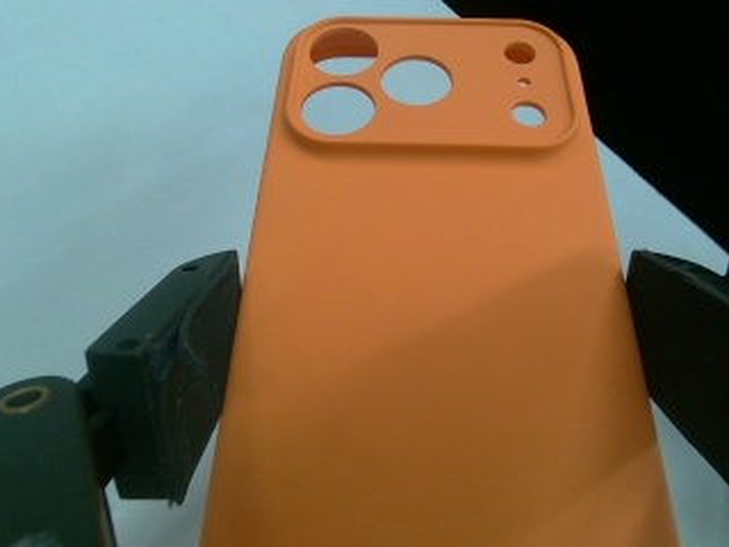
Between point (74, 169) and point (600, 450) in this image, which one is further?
point (74, 169)

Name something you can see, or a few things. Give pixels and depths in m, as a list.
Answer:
- phone case (433, 229): 0.092 m

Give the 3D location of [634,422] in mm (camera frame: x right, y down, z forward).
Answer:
(43, 24, 78)

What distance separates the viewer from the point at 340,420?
79mm

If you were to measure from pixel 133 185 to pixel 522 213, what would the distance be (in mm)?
158

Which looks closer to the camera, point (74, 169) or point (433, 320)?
point (433, 320)

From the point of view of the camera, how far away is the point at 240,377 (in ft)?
0.270

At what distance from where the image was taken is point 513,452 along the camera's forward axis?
76 mm

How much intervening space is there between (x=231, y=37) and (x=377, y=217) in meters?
0.217

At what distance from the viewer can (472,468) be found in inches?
2.97

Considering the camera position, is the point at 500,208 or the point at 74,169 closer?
the point at 500,208

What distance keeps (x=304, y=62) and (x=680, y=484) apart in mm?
261

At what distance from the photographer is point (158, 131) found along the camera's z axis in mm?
212

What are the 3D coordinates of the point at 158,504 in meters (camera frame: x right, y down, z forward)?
(-0.060, 0.067, 0.144)

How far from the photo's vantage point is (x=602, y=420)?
3.06 inches

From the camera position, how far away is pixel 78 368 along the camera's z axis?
0.154 metres

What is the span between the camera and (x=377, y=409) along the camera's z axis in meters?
0.079

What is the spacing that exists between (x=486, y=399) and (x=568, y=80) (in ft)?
0.232
